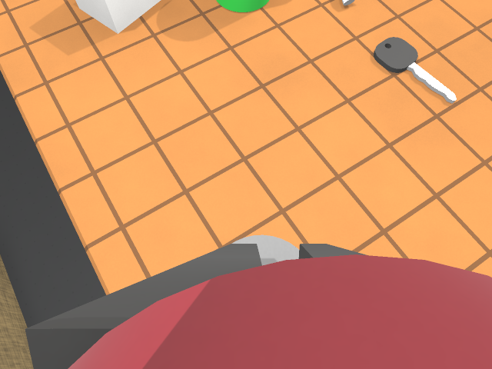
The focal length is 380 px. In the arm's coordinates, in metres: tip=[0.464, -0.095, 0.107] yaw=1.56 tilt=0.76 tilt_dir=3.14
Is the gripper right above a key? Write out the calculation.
Key: at (404, 60)
Spot straight below the gripper: (275, 264)
Offset right in the picture ≈ 0.089 m
Offset up in the picture ≈ 0.142 m
Picture right, in the arm's axes = (cos(yaw), sin(yaw)) = (cos(1.56), sin(1.56)) = (0.011, 1.000)
Picture up, in the arm's axes = (-sin(yaw), cos(yaw)) = (-1.000, 0.011)
Move = offset right · picture right + offset up · picture up = 0.089 · (0.011, 1.000) + 0.142 · (-1.000, 0.011) = (-0.141, 0.091) m
New position = tip + move = (0.464, -0.095) + (-0.141, 0.091) = (0.323, -0.004) m
Distance to move = √((-0.141)² + 0.091²) = 0.168 m
Lined up (within 0.02 m)? 0.168 ≥ 0.02, so no
